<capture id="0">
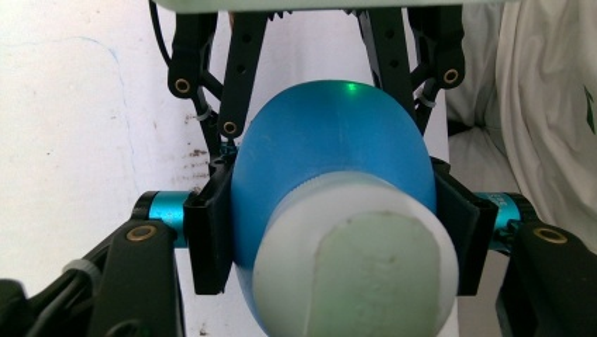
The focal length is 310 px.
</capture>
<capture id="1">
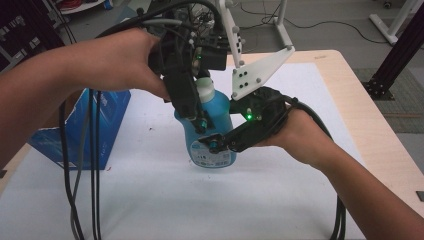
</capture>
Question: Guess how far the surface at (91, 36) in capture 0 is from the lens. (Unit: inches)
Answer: 11.0

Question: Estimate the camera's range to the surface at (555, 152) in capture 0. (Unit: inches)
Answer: 14.2

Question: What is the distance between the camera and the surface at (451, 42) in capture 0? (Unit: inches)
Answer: 4.0

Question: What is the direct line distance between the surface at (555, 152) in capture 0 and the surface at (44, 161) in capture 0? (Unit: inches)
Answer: 21.7

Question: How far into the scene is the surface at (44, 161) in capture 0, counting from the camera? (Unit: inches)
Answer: 11.3

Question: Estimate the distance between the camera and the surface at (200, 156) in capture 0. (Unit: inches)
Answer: 11.4

